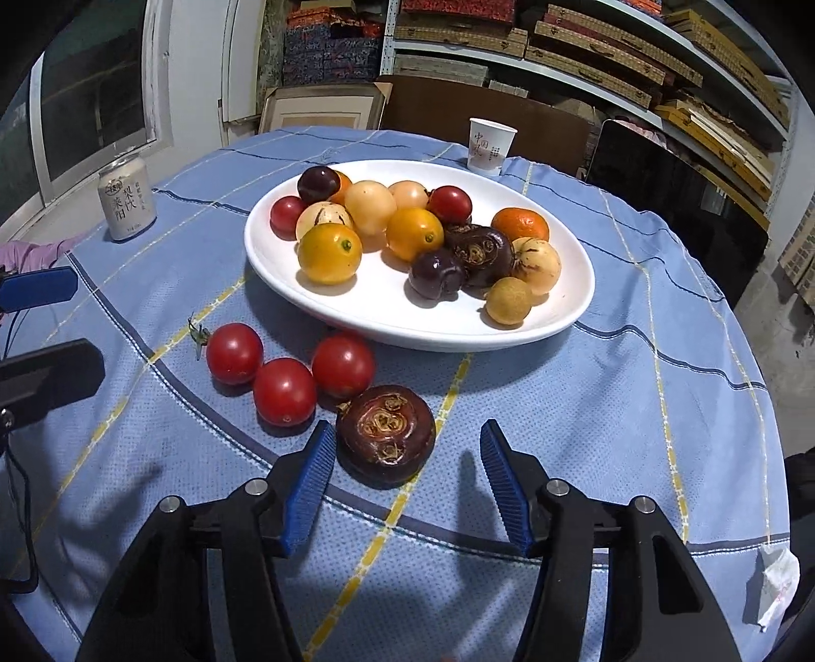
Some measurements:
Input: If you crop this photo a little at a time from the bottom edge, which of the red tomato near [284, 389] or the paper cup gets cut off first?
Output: The red tomato
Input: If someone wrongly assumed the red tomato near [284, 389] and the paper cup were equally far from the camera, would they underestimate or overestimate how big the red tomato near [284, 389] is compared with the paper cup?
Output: Overestimate
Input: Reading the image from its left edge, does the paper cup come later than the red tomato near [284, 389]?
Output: Yes
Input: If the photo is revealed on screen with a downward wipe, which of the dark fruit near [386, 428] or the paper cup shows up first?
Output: The paper cup
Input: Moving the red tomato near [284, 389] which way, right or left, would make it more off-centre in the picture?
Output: Left
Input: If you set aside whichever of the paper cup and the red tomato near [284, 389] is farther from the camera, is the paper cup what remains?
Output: No
